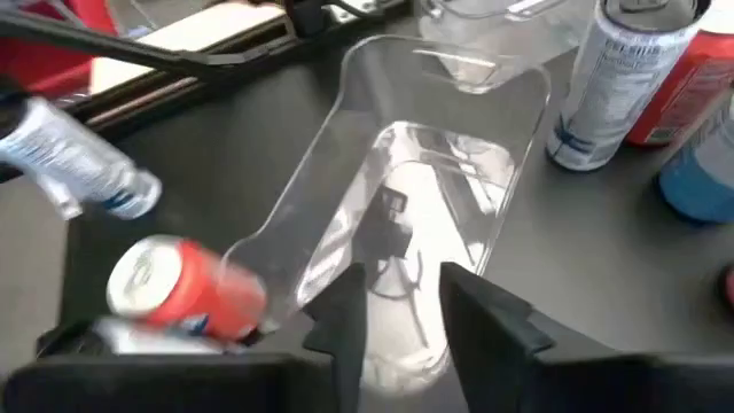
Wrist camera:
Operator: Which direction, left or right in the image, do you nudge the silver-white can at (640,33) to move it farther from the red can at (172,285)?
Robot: right
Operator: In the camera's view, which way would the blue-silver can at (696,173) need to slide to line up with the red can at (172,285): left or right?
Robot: left
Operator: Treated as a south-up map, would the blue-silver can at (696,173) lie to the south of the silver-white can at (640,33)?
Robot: no
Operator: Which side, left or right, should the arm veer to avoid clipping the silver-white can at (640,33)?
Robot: left
